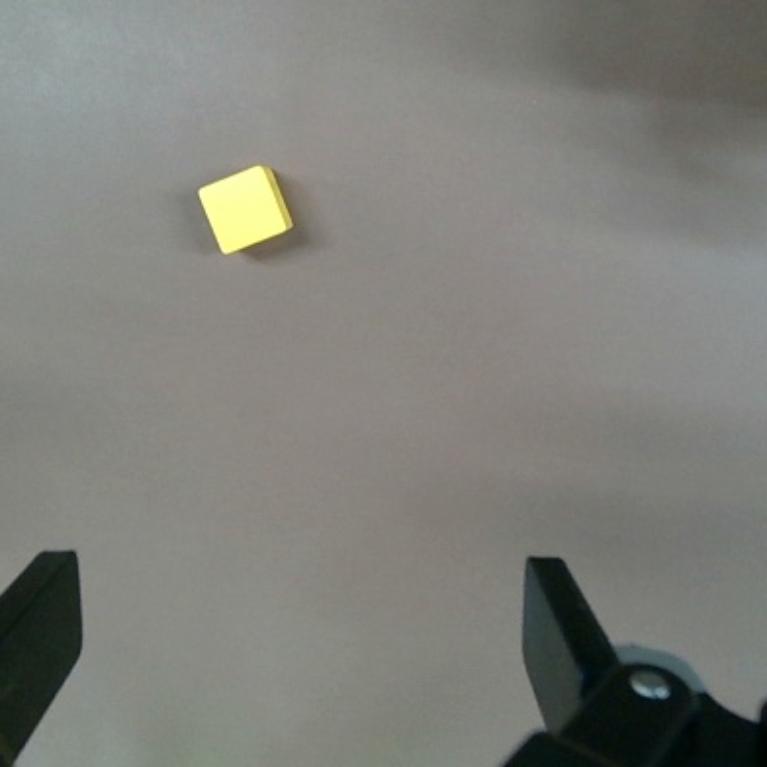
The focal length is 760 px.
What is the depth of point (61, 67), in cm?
56.6
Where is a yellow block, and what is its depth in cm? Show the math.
Location: (245, 208)
Opposite edges: (207, 225), (284, 195)
Size in the image = sqrt((284 - 207)^2 + (225 - 195)^2) = 83 px
Physical size ≈ 5.8 cm
Depth = focal length * physical size / size in the image = 760 * 5.8 / 83 = 53.1 cm
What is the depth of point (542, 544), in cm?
61.1
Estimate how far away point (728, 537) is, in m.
0.606
